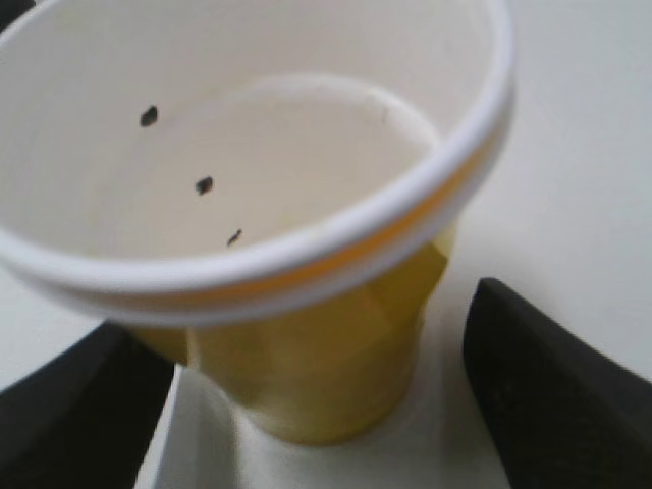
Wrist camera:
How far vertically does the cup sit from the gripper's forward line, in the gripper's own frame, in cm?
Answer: Should be 4.4 cm up.
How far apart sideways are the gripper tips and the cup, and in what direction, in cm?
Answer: Around 3.2 cm to the left.
